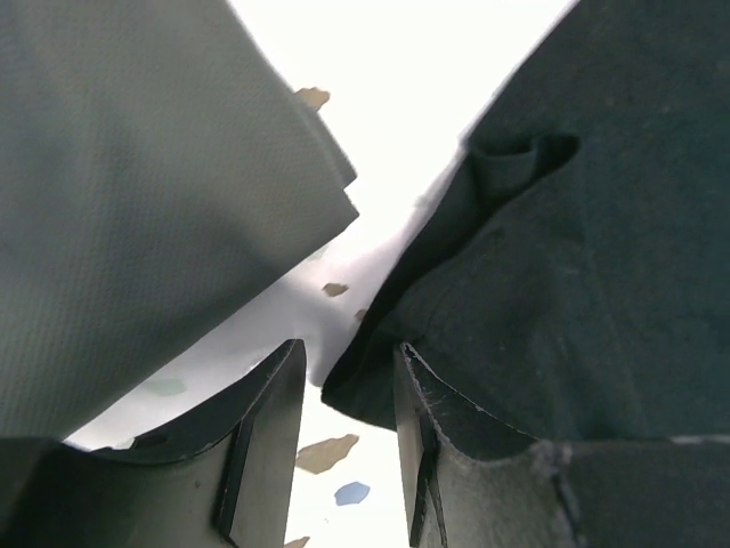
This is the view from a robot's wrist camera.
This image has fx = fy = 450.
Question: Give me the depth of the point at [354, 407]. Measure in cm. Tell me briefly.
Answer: The camera is separated from the point at [354, 407] by 17.3 cm.

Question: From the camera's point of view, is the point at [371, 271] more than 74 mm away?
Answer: Yes.

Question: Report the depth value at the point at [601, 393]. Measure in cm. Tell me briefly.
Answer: In this image, the depth of the point at [601, 393] is roughly 21.6 cm.

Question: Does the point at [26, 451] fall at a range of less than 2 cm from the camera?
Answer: No.

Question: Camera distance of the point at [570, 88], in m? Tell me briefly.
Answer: Seen from the camera, the point at [570, 88] lies at a depth of 0.172 m.

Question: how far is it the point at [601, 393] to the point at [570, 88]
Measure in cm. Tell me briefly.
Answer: From the point at [601, 393] to the point at [570, 88] it is 14.2 cm.

